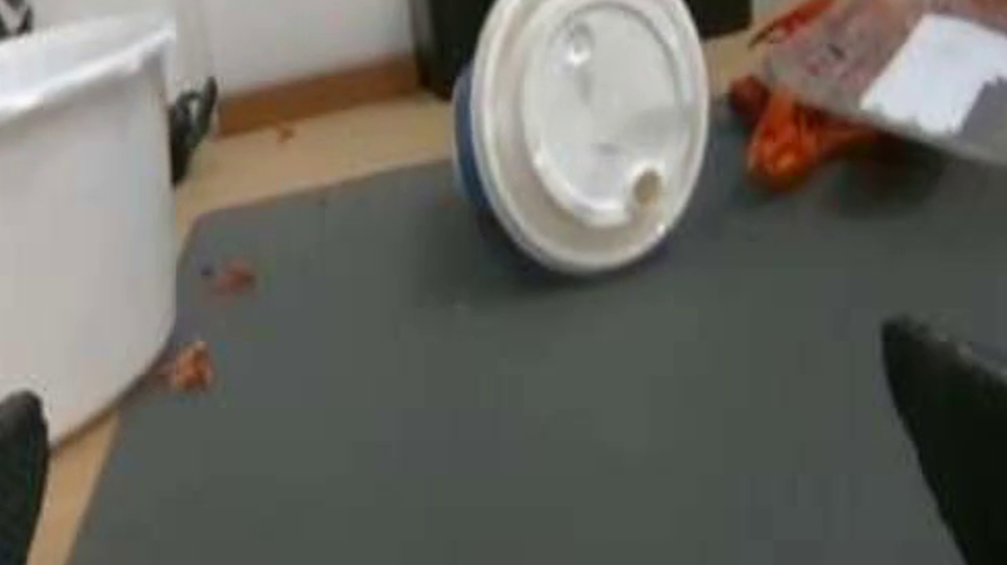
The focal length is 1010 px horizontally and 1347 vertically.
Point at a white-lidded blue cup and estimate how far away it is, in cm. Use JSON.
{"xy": [579, 108], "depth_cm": 35.7}
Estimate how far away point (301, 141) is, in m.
0.68
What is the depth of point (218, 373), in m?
0.38
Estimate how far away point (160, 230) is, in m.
0.39
